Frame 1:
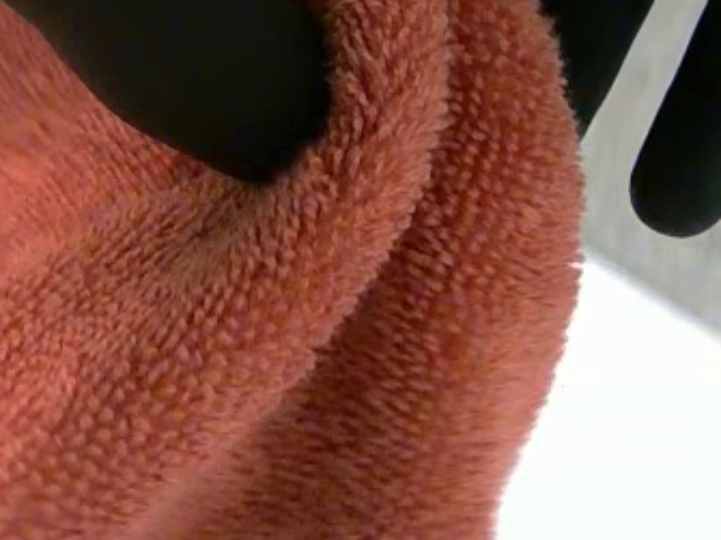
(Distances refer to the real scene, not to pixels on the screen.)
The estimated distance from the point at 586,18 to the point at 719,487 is forty-one centimetres.
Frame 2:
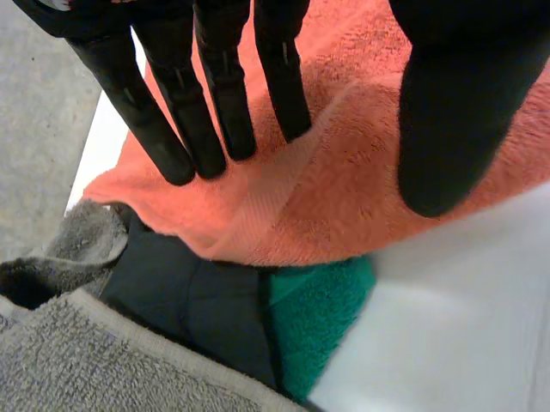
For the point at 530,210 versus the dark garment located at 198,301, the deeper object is the dark garment located at 198,301.
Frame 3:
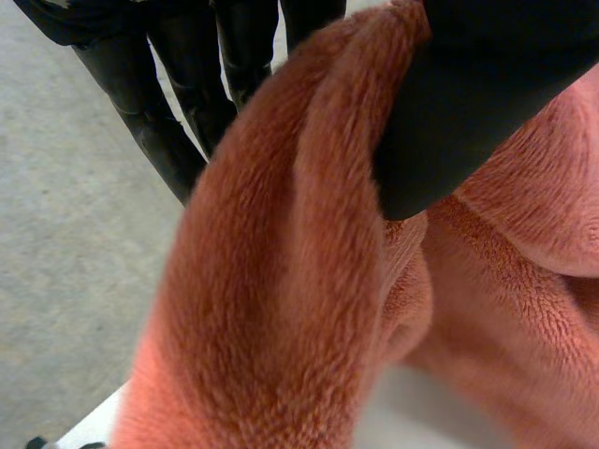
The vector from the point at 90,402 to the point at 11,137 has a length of forty-three centimetres.
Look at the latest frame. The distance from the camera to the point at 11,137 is fifty-two centimetres.
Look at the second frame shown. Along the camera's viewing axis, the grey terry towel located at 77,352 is fourteen centimetres out.
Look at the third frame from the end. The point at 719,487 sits forty-seven centimetres from the camera.
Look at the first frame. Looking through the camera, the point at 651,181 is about thirteen centimetres away.
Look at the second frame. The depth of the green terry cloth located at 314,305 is fifteen centimetres.
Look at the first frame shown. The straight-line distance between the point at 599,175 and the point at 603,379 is twenty-one centimetres.
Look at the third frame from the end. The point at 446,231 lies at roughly nine centimetres from the camera.
